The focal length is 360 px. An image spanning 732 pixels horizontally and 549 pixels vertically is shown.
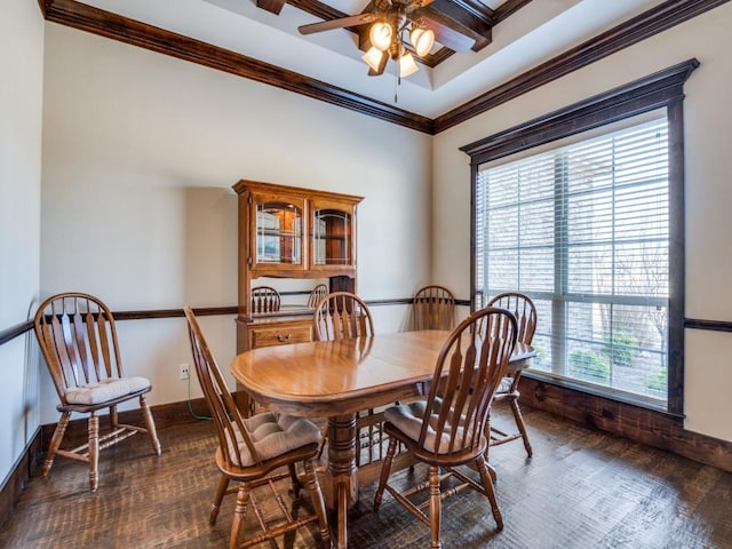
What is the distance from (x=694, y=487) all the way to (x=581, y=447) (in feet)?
1.87

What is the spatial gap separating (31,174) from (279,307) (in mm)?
1780

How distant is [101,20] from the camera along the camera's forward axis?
246 centimetres

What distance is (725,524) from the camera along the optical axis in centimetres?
164

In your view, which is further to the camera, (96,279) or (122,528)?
(96,279)

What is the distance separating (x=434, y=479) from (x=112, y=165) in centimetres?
281

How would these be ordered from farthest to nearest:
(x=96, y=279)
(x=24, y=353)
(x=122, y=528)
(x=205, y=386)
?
(x=96, y=279)
(x=24, y=353)
(x=122, y=528)
(x=205, y=386)

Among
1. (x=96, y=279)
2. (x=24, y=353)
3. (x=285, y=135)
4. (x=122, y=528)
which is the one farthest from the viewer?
(x=285, y=135)

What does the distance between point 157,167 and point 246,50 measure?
1171mm

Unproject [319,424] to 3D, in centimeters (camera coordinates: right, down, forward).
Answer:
(-34, 112, 269)

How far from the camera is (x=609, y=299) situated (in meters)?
2.67

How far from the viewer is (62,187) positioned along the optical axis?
2.38 metres

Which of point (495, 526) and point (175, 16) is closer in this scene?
point (495, 526)

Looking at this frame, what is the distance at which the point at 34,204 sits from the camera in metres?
2.20

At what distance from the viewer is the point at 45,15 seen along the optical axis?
2336mm

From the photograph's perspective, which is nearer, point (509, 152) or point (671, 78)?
point (671, 78)

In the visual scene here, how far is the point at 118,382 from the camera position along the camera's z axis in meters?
2.13

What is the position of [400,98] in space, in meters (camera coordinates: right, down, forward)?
(0.35, -1.78, 3.67)

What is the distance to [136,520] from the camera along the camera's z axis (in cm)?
166

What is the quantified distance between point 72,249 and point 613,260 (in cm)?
377

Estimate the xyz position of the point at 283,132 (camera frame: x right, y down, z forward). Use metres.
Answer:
(-0.74, -1.27, 3.23)

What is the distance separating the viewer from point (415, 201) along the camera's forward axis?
13.5 feet

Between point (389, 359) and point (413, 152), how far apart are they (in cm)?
298
